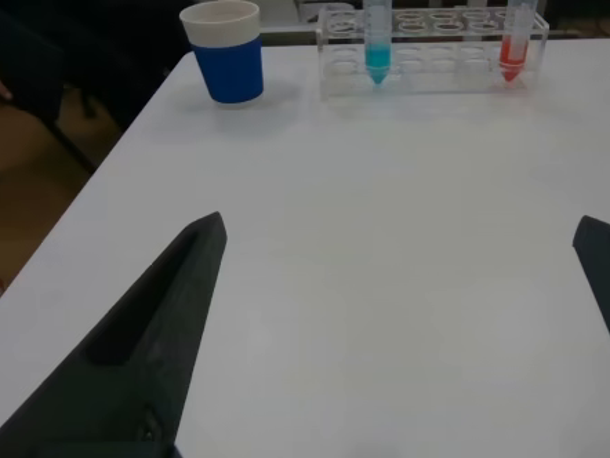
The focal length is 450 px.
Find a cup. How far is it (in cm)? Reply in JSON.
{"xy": [221, 64], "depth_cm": 44.2}
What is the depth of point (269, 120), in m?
0.46
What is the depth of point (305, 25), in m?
2.00
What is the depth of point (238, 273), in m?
0.31
